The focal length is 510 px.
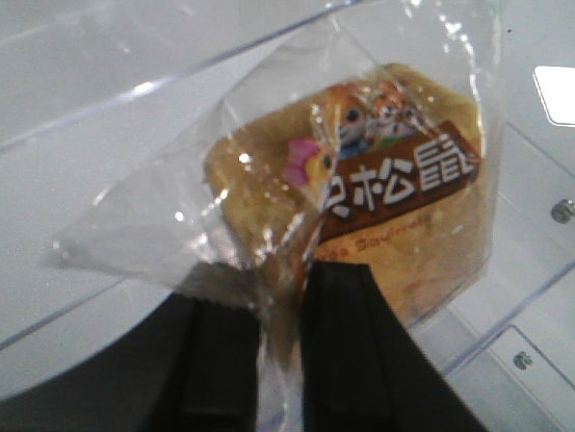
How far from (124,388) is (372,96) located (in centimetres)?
10.1

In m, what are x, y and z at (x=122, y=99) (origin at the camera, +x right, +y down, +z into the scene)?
(-0.116, -0.082, 0.355)

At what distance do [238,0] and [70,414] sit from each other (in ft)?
1.354

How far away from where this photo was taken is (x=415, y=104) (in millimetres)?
144

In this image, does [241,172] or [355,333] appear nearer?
[355,333]

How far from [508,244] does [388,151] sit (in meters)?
0.218

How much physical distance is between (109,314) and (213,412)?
0.217 metres

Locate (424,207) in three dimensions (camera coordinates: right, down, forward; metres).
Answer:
(0.036, -0.002, 0.133)

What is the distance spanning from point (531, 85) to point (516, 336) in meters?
0.208

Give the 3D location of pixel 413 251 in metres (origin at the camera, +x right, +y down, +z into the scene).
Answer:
(0.033, 0.009, 0.135)

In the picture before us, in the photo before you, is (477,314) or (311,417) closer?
(311,417)

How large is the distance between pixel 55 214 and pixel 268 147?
215 mm

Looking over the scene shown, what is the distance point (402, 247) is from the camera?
13.3cm

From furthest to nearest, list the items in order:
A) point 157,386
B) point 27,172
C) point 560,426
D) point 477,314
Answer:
point 27,172 > point 477,314 > point 560,426 > point 157,386

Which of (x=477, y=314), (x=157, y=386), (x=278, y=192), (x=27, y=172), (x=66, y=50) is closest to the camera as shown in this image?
(x=157, y=386)

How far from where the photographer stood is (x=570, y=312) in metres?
0.296

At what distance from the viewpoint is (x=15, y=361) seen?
25.8 cm

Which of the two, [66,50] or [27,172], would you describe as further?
[66,50]

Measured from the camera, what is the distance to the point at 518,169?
0.349m

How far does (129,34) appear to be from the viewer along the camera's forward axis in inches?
15.40

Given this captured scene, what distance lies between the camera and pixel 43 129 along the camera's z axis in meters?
0.336

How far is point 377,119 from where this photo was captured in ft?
0.447

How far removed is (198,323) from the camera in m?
0.093
